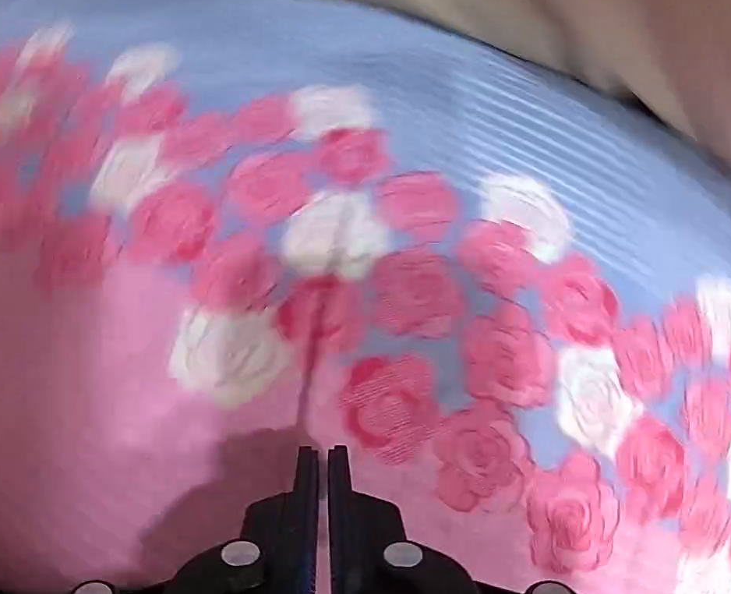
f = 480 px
[request] Estimate the real-world distance between the point at (460, 415) and the point at (359, 545). A rough figure will do.
[reply] It comes to 65 mm.
[request] Estimate the real-world distance between the point at (442, 167) and the point at (612, 529). A rough figure will do.
[reply] It comes to 141 mm.
[request] Estimate the real-world distance between the point at (418, 379) and the point at (396, 76). A rough figure will do.
[reply] It comes to 132 mm.
[request] From where this photo was taken, how far away is the point at (612, 529)? A rough figure will do.
[reply] 128 mm or so.
